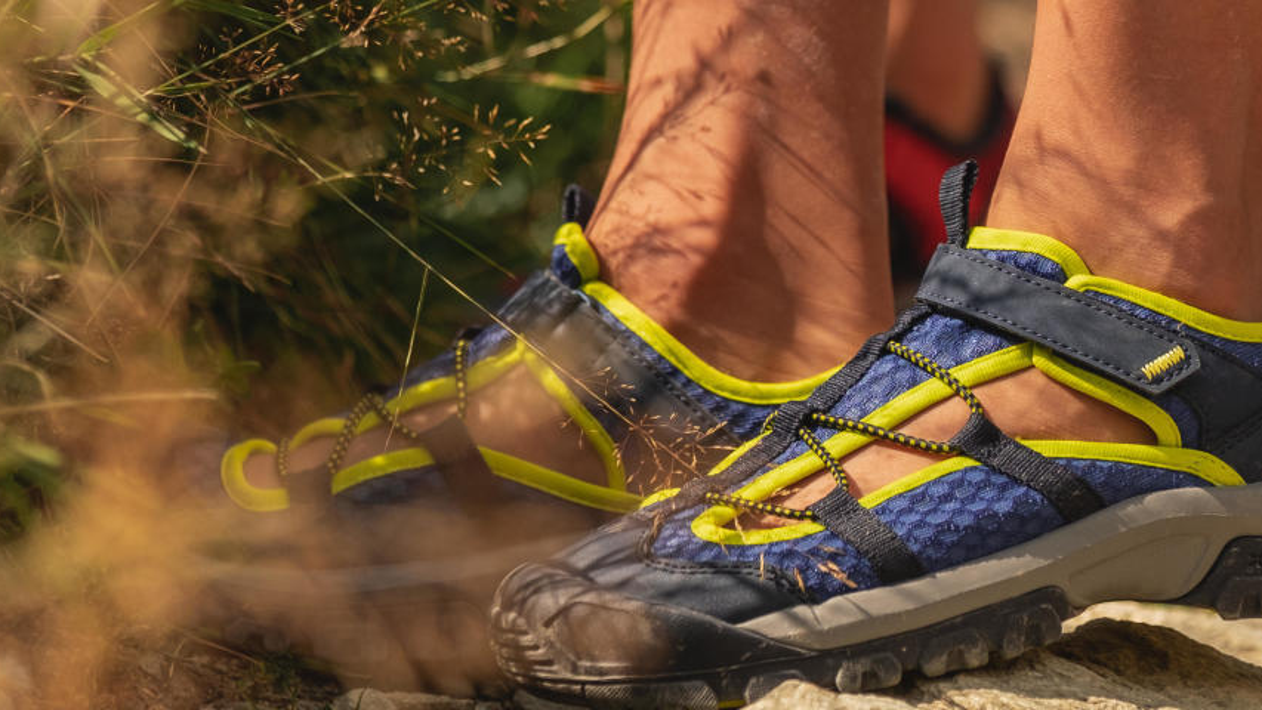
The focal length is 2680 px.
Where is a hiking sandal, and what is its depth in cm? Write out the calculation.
Location: (460, 490)
Edge pixels: (238, 620), (818, 376)
Span in pixels = sqrt((818 - 238)**2 + (620 - 376)**2) = 629 px
Physical span ~ 13.9 cm
Depth = focal length * physical span / span in pixels = 2680 * 13.9 / 629 = 59.2 cm
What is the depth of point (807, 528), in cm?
56.0
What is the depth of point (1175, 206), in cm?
56.5
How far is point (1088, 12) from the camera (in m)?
0.56
